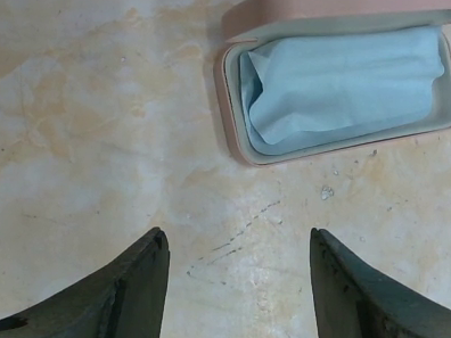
> Horizontal alignment with the light blue cloth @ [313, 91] requires moving which way, left or right?
Right.
> How far forward along the approach axis does the light blue cloth sit relative to the gripper's fingertips? No need to be exact.
5 inches.
> In the approach direction, what's the distance between the fingertips and the pink case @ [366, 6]? No need to be exact.
4 inches.
> lateral delta fingertips to the pink case
No need to be exact.
Right: 2 inches.
